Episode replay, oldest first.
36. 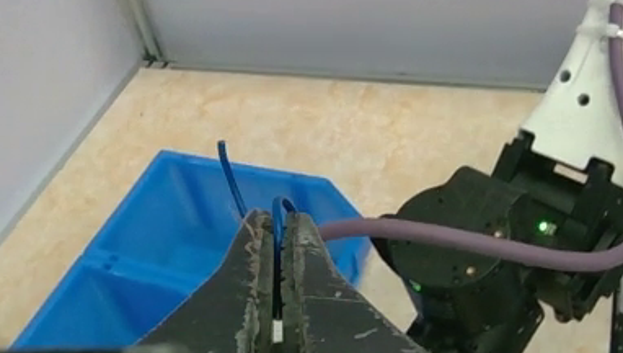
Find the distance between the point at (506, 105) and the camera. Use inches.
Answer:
35.2
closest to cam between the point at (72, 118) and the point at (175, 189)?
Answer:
point at (175, 189)
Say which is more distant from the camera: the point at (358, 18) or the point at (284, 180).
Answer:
point at (358, 18)
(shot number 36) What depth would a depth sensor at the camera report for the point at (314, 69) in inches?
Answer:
41.0
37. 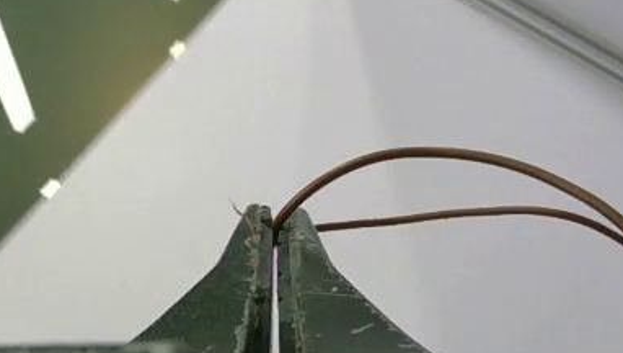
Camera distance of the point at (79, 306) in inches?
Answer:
27.5
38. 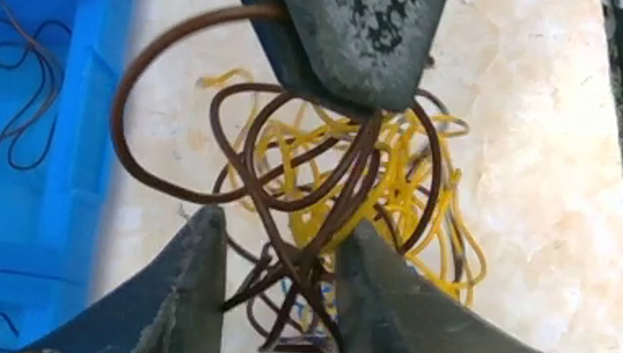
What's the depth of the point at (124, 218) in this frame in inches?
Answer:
14.7
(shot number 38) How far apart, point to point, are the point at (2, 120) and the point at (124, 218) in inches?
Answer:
4.0
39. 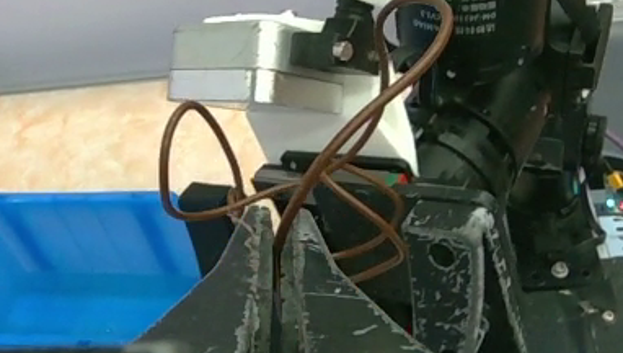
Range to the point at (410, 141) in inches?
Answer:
9.4
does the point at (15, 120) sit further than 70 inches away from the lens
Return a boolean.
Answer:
False
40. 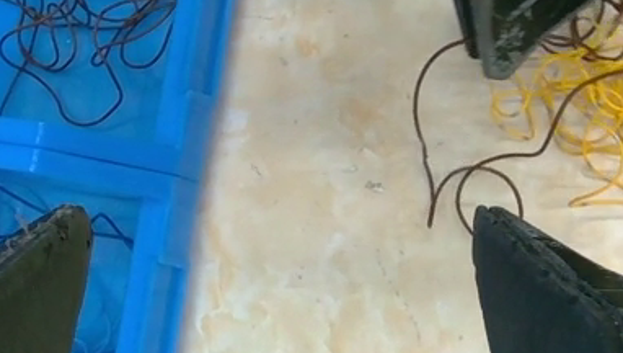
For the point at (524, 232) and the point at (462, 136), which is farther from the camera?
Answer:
point at (462, 136)
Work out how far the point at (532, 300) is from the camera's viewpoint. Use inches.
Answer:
4.6
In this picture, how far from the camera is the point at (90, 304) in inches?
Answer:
15.4
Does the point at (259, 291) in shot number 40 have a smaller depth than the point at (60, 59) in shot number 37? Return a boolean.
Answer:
True
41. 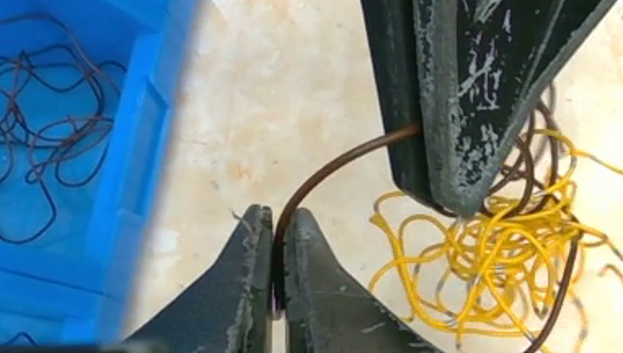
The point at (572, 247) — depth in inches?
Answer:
13.7
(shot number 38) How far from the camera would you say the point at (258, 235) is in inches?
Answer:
14.0
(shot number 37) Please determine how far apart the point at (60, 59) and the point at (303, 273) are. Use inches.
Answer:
38.6
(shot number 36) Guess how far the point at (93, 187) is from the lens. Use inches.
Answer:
36.4
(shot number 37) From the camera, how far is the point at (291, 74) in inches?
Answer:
33.8
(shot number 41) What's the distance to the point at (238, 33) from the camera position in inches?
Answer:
16.8
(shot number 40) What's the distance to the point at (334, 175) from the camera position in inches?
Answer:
14.5
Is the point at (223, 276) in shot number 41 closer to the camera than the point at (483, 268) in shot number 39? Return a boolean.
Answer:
True
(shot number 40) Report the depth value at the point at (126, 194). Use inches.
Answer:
12.5
